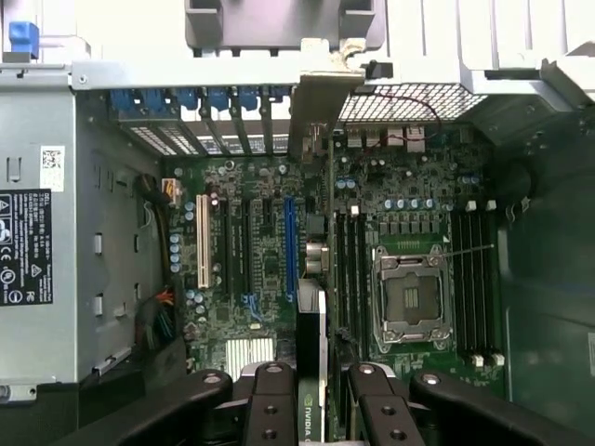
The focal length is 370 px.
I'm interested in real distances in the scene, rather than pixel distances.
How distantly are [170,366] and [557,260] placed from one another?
32.2 centimetres

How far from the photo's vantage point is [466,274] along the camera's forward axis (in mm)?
361

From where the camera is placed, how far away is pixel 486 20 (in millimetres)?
402

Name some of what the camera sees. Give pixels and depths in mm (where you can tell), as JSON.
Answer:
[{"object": "processor socket", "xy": [409, 297], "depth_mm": 358}, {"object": "gpu", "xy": [323, 321]}, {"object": "green motherboard", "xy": [261, 269], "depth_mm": 355}]

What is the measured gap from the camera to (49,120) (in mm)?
207

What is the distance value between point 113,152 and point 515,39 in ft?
1.408

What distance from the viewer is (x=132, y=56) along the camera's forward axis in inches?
14.92

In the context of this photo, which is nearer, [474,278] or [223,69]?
[223,69]

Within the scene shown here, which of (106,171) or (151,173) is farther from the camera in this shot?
(151,173)

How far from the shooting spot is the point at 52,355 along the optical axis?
0.202m

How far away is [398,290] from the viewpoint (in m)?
0.358

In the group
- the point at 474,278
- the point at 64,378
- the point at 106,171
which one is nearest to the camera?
the point at 64,378

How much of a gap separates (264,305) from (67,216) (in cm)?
19.5

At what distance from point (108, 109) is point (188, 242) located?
0.144 meters

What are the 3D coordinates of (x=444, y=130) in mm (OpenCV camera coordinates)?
(145, -95, 356)

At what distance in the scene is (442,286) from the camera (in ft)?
1.177

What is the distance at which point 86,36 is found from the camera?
0.378 metres

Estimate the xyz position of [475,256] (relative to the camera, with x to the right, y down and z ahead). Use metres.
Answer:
(0.178, 0.030, 0.363)
